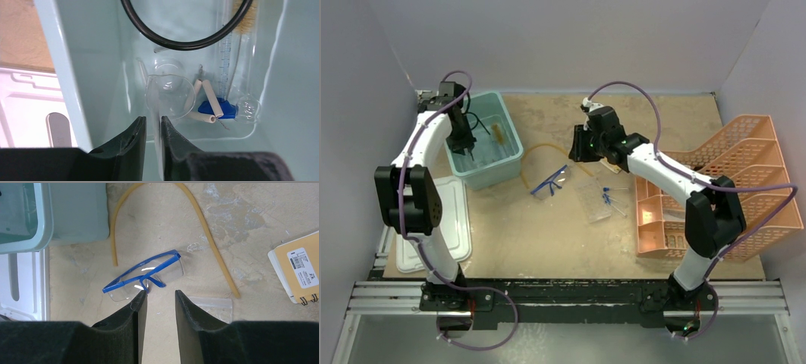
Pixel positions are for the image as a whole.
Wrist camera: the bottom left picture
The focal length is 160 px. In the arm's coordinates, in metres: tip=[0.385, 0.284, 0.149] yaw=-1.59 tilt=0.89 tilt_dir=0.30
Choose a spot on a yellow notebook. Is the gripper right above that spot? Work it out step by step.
Yellow notebook: pixel (301, 268)
Going straight down, the gripper lands at: (190, 280)
Gap right in the image ≈ 0.147 m
Gap up in the image ≈ 0.022 m
Image right, in the arm's axes = (cos(yaw), sin(yaw)) = (cos(-1.59), sin(-1.59)) = (-0.019, -1.000)
Image up, in the arm's axes = (-sin(yaw), cos(yaw)) = (1.000, -0.019)
Move = gap right × image right + gap up × image up = 0.147 × (-0.019, -1.000) + 0.022 × (1.000, -0.019) = (0.019, -0.147) m
New position = tip + move = (0.385, 0.284) + (0.019, -0.147) = (0.404, 0.137) m
Distance to move = √(0.019² + (-0.147)²) = 0.148 m
Lined up (within 0.02 m)? 0.148 ≥ 0.02, so no
